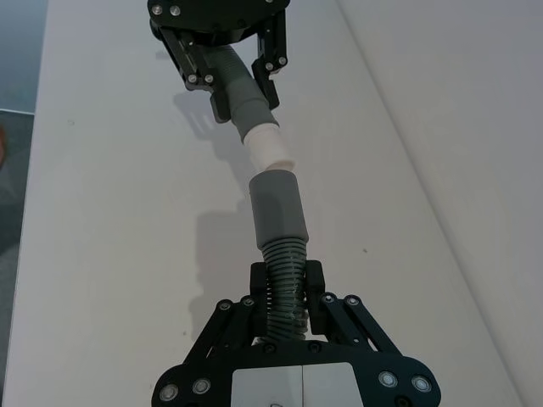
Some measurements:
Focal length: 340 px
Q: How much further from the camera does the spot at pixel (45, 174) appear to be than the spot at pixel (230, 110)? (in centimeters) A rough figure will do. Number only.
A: 9
